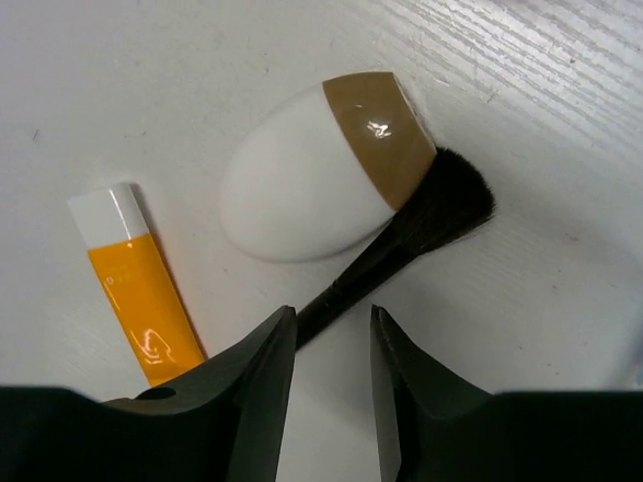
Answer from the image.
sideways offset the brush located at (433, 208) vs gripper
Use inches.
1.5 in to the right
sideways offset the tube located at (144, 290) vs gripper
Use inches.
3.9 in to the left
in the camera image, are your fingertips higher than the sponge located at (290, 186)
Nope
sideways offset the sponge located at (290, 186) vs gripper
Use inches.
0.7 in to the left
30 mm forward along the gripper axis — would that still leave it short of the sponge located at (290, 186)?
Yep
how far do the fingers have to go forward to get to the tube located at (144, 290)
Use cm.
Approximately 4.7 cm
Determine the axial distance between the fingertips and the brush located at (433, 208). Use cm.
Approximately 4.1 cm
